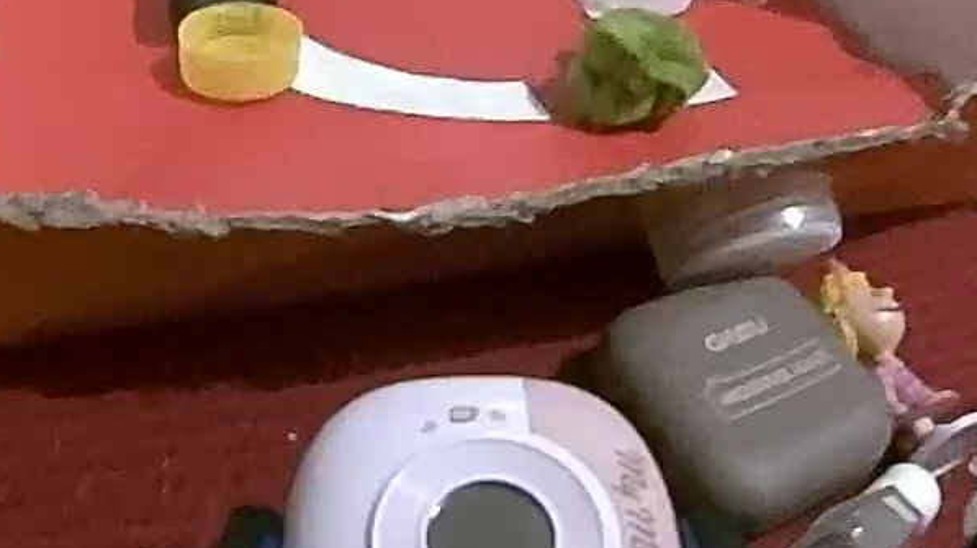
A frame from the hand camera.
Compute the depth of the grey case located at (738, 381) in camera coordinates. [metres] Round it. 0.17 metres
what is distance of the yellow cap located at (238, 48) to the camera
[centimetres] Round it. 23 centimetres
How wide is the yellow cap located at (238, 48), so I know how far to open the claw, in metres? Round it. 0.03 metres
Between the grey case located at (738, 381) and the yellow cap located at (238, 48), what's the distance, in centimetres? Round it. 14 centimetres
